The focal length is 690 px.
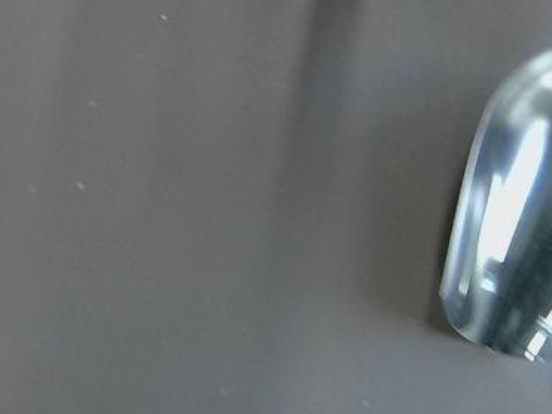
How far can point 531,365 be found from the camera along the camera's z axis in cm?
33.3

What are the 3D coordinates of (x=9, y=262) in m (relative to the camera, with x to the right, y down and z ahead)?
(-0.132, 0.028, 0.336)

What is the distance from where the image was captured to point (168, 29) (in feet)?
1.15

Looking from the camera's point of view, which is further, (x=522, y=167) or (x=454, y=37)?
(x=454, y=37)

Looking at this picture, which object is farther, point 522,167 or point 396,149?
point 396,149

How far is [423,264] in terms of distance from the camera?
1.108ft

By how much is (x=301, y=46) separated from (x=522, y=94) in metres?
0.11

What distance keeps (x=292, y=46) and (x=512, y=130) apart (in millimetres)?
115

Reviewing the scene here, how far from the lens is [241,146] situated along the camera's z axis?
13.55 inches

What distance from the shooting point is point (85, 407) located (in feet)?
1.08

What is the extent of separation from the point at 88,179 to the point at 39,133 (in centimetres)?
3.5

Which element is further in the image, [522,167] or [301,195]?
[301,195]

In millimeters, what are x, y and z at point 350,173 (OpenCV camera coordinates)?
(37, -17, 343)

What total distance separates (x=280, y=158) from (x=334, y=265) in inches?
2.33

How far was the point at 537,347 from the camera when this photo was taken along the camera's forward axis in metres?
0.32

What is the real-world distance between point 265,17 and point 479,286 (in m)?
0.17

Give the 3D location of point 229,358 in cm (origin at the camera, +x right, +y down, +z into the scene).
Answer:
(-2.2, 7.3, 33.2)

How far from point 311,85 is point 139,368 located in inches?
6.44

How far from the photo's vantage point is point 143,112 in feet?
1.13

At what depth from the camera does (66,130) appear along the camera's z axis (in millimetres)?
344

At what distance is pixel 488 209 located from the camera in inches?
12.39
